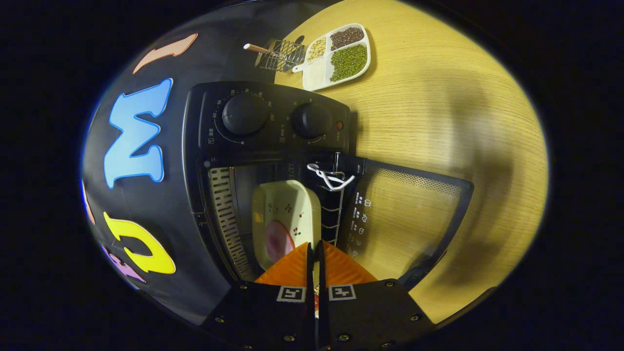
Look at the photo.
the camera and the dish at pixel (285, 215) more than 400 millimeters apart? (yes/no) no
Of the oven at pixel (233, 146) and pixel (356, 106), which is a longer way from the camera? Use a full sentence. Measured from the camera, the farther of the oven at pixel (233, 146) and pixel (356, 106) is pixel (356, 106).
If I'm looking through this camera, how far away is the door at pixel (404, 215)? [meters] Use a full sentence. The door at pixel (404, 215) lies at roughly 0.142 meters from the camera.
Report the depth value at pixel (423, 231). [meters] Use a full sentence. Pixel (423, 231) sits 0.124 meters from the camera.
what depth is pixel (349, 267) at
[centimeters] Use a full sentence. The z-distance from the camera to pixel (349, 267) is 9.1 centimeters.
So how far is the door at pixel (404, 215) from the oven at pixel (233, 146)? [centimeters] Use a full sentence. A string stretched from the door at pixel (404, 215) to the oven at pixel (233, 146) would measure 17.7 centimeters.
